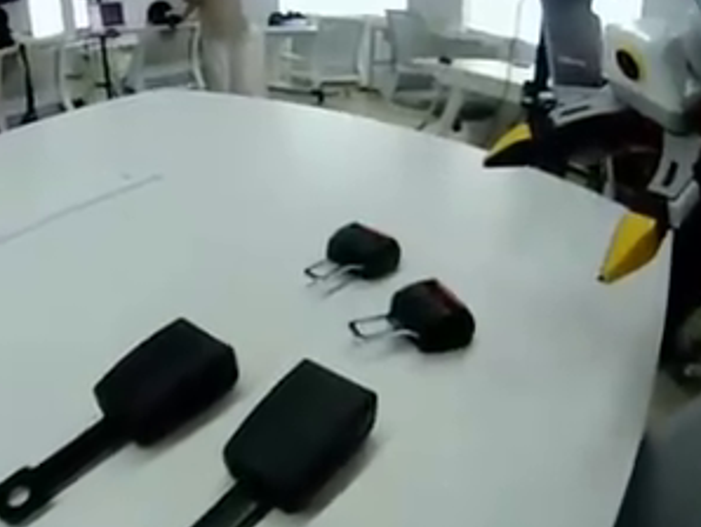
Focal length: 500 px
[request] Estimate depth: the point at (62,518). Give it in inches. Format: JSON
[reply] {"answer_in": 7.3}
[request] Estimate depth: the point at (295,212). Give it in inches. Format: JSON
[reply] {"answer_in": 19.5}
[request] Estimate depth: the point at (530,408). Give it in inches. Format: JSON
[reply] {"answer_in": 11.7}
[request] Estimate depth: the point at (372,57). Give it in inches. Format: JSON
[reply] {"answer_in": 158.6}
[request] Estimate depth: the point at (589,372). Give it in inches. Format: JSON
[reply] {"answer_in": 13.1}
